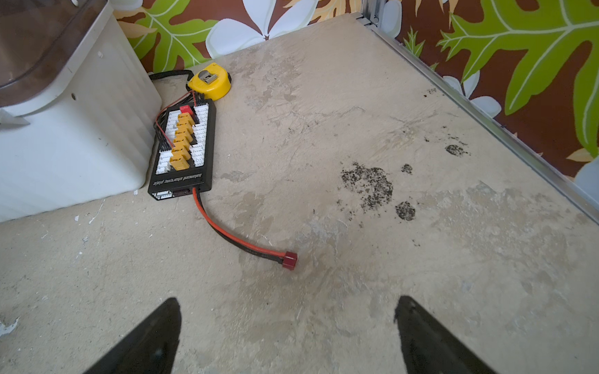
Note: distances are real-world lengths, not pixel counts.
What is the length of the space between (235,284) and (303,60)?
0.33 meters

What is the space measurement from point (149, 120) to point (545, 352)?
0.44 meters

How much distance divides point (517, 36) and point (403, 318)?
0.36m

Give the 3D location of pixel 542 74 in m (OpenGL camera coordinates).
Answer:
(0.275, 0.121, -0.275)

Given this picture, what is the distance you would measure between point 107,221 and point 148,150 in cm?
9.0

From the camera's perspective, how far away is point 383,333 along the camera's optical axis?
189 mm

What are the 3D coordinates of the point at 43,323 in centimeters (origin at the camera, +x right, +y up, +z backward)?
(-24.2, -12.0, -21.0)

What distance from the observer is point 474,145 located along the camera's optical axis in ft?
0.88

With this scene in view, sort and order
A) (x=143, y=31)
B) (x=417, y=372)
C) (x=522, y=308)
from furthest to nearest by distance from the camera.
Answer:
(x=143, y=31), (x=522, y=308), (x=417, y=372)

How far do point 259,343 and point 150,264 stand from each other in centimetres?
13.2

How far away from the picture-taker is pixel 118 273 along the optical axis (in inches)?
8.96

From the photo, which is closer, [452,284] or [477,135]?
[452,284]

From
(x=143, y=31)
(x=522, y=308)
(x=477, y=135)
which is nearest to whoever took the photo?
(x=522, y=308)

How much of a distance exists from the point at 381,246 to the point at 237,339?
14.6cm

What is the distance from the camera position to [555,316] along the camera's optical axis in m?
0.19

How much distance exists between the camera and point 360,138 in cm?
28.7

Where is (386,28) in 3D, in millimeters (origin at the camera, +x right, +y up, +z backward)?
(181, 310, -484)

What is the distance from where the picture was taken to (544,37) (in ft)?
0.85

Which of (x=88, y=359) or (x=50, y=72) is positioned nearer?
(x=50, y=72)

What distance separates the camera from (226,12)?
1.288 ft

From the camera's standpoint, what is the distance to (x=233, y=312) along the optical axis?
20.3 centimetres

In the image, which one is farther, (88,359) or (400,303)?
(88,359)

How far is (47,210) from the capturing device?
26.0cm
